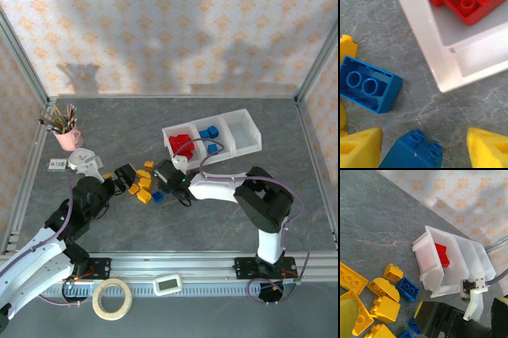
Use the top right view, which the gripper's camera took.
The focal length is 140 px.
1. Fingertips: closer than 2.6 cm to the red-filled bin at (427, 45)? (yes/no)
no
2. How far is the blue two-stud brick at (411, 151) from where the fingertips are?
approx. 0.6 in
